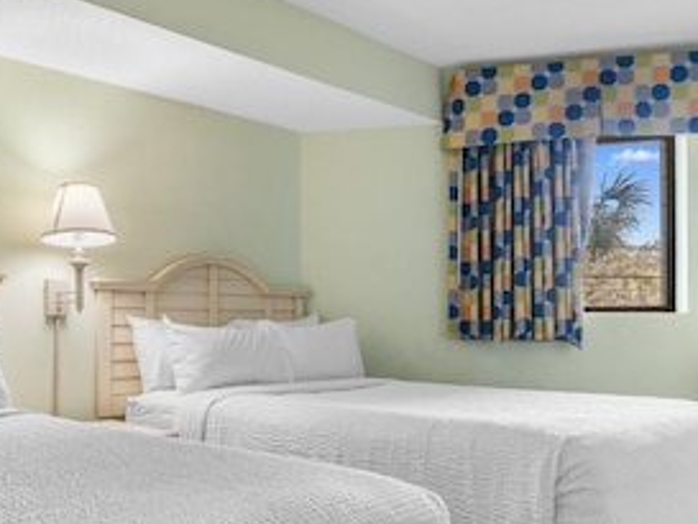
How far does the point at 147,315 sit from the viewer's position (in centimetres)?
354

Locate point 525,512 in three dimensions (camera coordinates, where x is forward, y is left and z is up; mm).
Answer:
(2118, -444, -657)

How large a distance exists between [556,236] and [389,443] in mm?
2202

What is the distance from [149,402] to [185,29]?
1.49 metres

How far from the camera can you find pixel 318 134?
182 inches

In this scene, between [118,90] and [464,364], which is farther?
[464,364]

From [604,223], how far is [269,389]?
7.28ft

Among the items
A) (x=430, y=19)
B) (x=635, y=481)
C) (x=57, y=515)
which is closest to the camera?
(x=57, y=515)

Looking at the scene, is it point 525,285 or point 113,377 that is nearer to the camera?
point 113,377

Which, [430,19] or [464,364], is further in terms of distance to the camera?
[464,364]

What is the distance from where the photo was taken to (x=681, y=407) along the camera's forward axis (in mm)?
2827

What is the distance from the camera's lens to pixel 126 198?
3.53m

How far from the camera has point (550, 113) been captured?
435 cm

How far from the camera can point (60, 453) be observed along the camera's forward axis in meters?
1.59

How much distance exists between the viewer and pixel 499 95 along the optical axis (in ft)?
14.4

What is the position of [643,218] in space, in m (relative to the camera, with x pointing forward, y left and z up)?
(4.48, -1.47, 0.21)

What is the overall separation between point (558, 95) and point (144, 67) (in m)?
2.18

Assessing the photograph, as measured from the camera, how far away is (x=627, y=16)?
3860mm

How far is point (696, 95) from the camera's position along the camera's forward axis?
4253 millimetres

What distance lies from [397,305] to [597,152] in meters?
1.30

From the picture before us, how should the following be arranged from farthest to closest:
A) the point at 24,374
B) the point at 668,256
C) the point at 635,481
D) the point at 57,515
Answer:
the point at 668,256, the point at 24,374, the point at 635,481, the point at 57,515

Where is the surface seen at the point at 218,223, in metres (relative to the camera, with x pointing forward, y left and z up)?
(4.03, 0.69, 0.20)

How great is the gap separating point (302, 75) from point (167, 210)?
90cm
